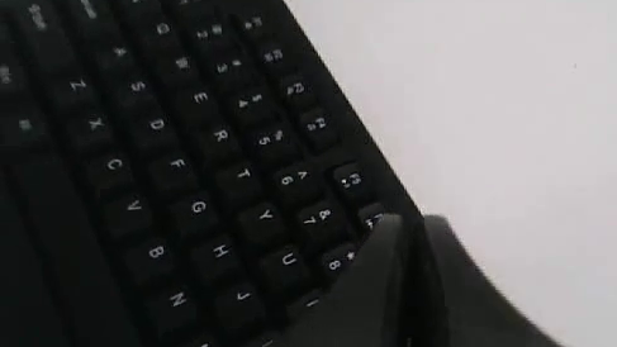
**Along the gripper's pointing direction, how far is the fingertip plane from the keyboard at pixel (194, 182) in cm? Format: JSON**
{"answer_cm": 10.6}

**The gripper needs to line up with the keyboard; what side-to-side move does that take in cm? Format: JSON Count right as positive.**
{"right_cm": -7.6}

